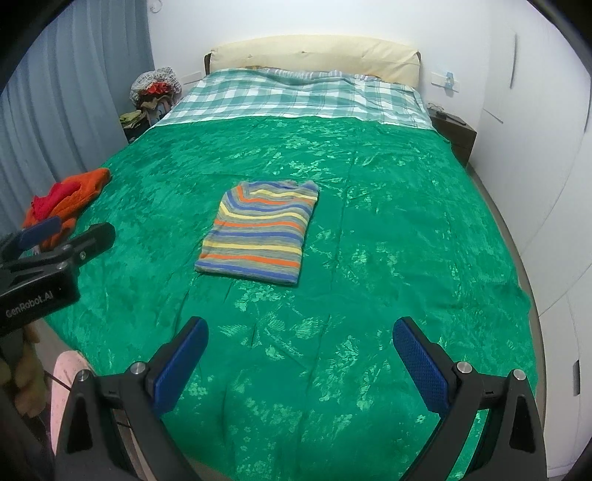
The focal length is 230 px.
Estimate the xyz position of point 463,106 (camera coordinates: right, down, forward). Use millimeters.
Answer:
(1274, -1141, 1141)

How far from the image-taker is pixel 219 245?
396 mm

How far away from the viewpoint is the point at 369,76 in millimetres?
1120

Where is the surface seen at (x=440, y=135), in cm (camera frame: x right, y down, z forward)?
(66.5, -55.7, 81.8)

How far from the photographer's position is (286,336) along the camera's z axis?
305 mm

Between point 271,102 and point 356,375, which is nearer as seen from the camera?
point 356,375

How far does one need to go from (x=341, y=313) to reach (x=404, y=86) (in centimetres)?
153.0

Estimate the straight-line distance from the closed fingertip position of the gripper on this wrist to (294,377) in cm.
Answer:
18.7

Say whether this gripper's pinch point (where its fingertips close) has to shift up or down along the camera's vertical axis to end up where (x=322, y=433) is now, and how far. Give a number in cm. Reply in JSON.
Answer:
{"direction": "down", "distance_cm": 18.4}

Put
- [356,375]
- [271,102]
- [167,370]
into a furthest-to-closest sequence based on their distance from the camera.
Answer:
[271,102] > [356,375] > [167,370]

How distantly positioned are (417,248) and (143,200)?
0.728m

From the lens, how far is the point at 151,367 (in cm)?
6.7

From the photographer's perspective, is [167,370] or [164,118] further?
[164,118]

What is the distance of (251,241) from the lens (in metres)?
0.398

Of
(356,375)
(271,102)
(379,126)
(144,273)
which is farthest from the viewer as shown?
(271,102)

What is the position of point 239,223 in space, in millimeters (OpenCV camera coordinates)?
(-115, -59, 429)

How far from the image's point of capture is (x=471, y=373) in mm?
62

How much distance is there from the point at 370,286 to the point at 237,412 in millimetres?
270

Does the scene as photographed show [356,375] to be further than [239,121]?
No

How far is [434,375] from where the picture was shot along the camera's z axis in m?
0.071

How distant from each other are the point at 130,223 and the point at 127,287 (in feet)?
0.772

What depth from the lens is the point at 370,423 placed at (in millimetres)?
217

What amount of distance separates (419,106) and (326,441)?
1.598m

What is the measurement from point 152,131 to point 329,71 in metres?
1.216

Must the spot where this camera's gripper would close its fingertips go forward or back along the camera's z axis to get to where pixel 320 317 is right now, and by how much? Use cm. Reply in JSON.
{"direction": "forward", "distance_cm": 19.1}

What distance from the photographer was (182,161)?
0.699 metres

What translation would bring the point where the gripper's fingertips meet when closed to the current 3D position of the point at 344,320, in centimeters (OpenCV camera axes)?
(6.4, 6.0, 18.5)
